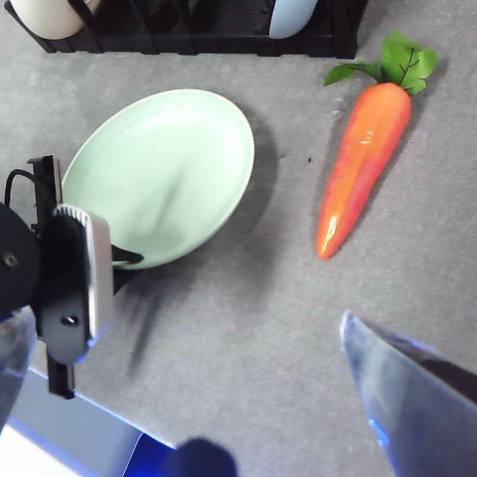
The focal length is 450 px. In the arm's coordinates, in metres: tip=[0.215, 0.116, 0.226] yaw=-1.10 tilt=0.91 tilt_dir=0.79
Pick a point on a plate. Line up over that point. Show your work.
Plate: pixel (164, 169)
Going straight down, the gripper lands at: (304, 407)
Gap right in the picture ≈ -0.110 m
Gap up in the picture ≈ 0.222 m
Picture right, in the arm's axes = (cos(yaw), sin(yaw)) = (cos(-1.10), sin(-1.10)) = (0.454, -0.891)
Picture up, in the arm's axes = (-sin(yaw), cos(yaw)) = (0.891, 0.454)
Move = gap right × picture right + gap up × picture up = -0.110 × (0.454, -0.891) + 0.222 × (0.891, 0.454) = (0.148, 0.199) m
Goal = tip + move = (0.215, 0.116) + (0.148, 0.199) = (0.363, 0.315) m
Length of the move = √(0.148² + 0.199²) = 0.248 m
Lined up before the move (within 0.02 m)? 0.248 ≥ 0.02, so no
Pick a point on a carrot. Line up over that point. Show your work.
Carrot: pixel (358, 164)
Going straight down, the gripper lands at: (304, 407)
Gap right in the picture ≈ 0.063 m
Gap up in the picture ≈ 0.163 m
Picture right, in the arm's axes = (cos(yaw), sin(yaw)) = (cos(-1.10), sin(-1.10)) = (0.454, -0.891)
Picture up, in the arm's axes = (-sin(yaw), cos(yaw)) = (0.891, 0.454)
Move = gap right × picture right + gap up × picture up = 0.063 × (0.454, -0.891) + 0.163 × (0.891, 0.454) = (0.174, 0.018) m
Goal = tip + move = (0.215, 0.116) + (0.174, 0.018) = (0.389, 0.134) m
Length of the move = √(0.174² + 0.018²) = 0.175 m
Lined up before the move (within 0.02 m)? 0.175 ≥ 0.02, so no
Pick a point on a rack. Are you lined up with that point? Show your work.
Rack: pixel (194, 41)
Going straight down, the gripper lands at: (304, 407)
Gap right in the picture ≈ -0.069 m
Gap up in the picture ≈ 0.355 m
Picture right, in the arm's axes = (cos(yaw), sin(yaw)) = (cos(-1.10), sin(-1.10)) = (0.454, -0.891)
Picture up, in the arm's axes = (-sin(yaw), cos(yaw)) = (0.891, 0.454)
Move = gap right × picture right + gap up × picture up = -0.069 × (0.454, -0.891) + 0.355 × (0.891, 0.454) = (0.285, 0.223) m
Goal = tip + move = (0.215, 0.116) + (0.285, 0.223) = (0.500, 0.339) m
Length of the move = √(0.285² + 0.223²) = 0.362 m
Lined up (within 0.02 m)? 0.362 ≥ 0.02, so no
